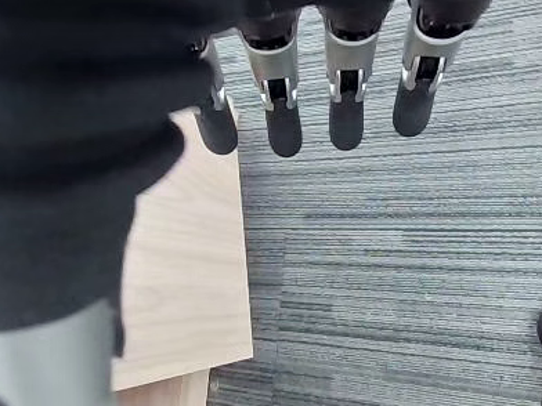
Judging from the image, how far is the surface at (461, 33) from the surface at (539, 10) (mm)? 606 mm
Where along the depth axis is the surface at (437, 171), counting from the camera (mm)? 598 mm
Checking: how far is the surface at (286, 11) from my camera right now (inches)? 3.1 in
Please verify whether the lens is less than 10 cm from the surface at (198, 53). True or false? true
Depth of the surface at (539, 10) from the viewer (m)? 0.579 m
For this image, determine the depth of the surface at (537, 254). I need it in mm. 523 mm
